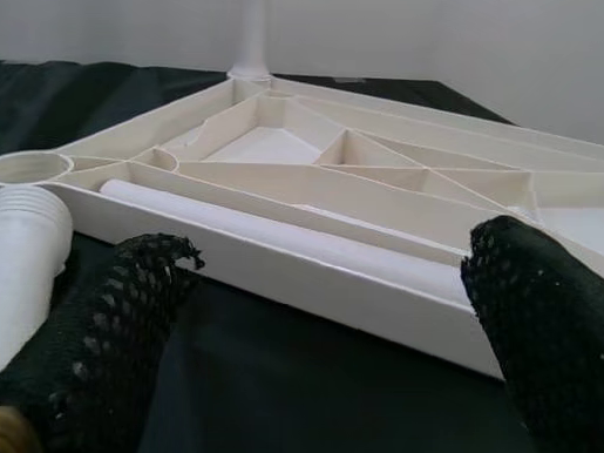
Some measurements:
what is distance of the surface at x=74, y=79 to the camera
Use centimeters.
53.3
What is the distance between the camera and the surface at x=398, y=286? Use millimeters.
187
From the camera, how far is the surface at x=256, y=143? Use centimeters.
40.8
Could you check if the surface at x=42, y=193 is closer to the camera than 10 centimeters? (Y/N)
N
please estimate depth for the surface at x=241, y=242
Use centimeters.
20.5
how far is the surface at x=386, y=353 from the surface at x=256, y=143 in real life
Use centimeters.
24.6
